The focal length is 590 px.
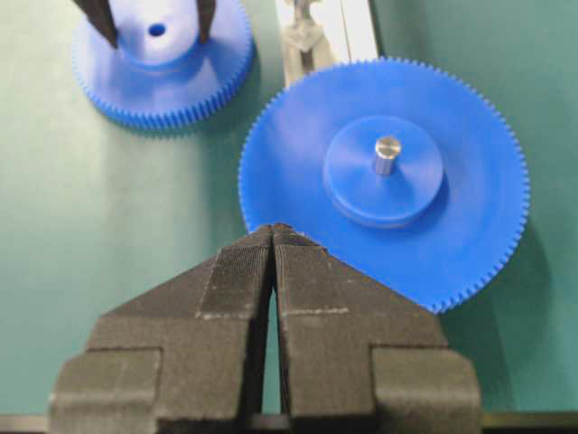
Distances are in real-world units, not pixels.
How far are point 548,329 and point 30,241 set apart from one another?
0.309 m

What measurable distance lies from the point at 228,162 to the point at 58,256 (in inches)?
4.71

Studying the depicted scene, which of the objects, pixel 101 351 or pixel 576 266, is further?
pixel 576 266

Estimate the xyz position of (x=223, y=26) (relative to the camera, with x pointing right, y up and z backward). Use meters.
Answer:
(-0.042, 0.134, -0.396)

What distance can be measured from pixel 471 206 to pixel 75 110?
0.266 metres

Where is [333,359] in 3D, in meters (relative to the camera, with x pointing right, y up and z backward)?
(0.006, -0.018, -0.079)

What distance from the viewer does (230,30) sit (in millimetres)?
394

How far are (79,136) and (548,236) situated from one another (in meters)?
0.302

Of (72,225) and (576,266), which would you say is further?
(72,225)

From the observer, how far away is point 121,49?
385 mm

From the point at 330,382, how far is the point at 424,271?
22.1 centimetres

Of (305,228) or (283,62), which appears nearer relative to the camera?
(305,228)

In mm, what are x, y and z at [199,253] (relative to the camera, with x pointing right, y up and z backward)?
(-52, -17, -353)

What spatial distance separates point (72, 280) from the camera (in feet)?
1.152

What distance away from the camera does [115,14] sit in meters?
0.397

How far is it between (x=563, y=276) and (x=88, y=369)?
31.8cm

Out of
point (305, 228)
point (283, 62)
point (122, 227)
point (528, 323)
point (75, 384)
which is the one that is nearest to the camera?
point (75, 384)

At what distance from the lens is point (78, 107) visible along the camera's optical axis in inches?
15.72

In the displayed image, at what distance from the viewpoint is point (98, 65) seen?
0.392 m

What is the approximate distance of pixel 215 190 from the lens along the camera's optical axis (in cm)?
36.9

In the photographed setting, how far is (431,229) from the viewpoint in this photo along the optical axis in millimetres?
295

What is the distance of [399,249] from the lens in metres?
0.293

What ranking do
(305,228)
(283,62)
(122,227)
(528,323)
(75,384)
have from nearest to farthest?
(75,384) → (305,228) → (528,323) → (122,227) → (283,62)
